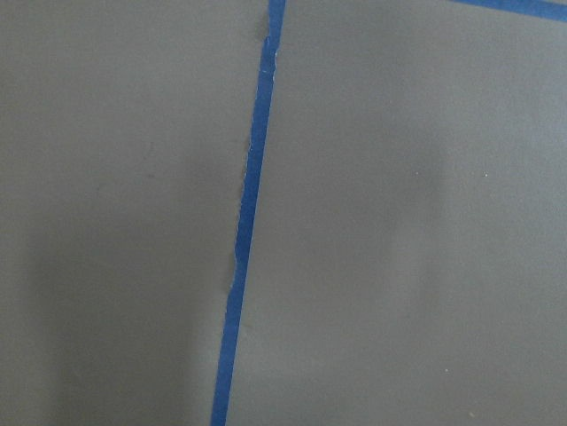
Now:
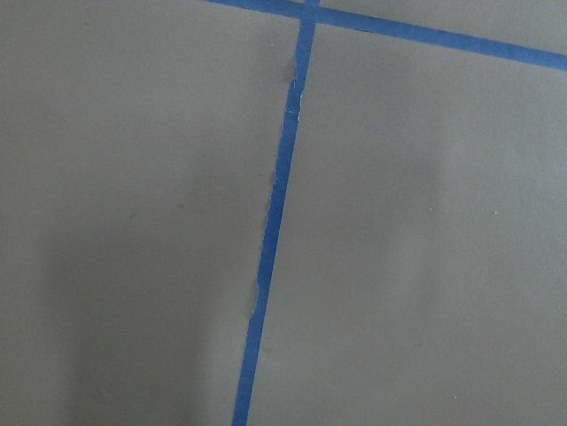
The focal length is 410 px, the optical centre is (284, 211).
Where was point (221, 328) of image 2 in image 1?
[198, 305]
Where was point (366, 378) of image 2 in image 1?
[353, 353]
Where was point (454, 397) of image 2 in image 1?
[446, 370]
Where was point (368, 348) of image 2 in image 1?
[354, 321]
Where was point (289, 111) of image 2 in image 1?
[263, 71]
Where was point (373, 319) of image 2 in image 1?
[359, 291]
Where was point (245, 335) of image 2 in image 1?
[224, 311]
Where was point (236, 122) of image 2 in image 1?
[207, 84]
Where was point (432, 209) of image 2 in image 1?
[419, 173]
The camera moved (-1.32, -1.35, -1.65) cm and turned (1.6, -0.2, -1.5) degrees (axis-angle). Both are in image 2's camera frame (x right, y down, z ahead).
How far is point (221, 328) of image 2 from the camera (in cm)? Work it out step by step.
In image 1: (198, 305)
Lens distortion: small
With the camera's turn undone = (198, 305) rotated by (-1.6, 0.2, 1.5) degrees = (196, 315)
Shift in x = 196 - 221 = -25 px
Pixels from centre = 196 - 284 = -88 px
Depth = (focal length * move right - pixels from centre * move ahead) / shift = (410 * (-1.32) - (-88) * (-1.65)) / (-25) = (-541.2 - 145.2) / (-25) = -686.4 / (-25) = 27.5 cm
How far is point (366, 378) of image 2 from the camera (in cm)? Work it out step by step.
In image 1: (353, 353)
Lens distortion: small
With the camera's turn undone = (353, 353) rotated by (-1.6, 0.2, 1.5) degrees = (351, 368)
Shift in x = 351 - 366 = -15 px
Pixels from centre = 351 - 284 = 67 px
Depth = (focal length * move right - pixels from centre * move ahead) / shift = (410 * (-1.32) - 67 * (-1.65)) / (-15) = (-541.2 - (-110.55)) / (-15) = -430.65 / (-15) = 28.7 cm
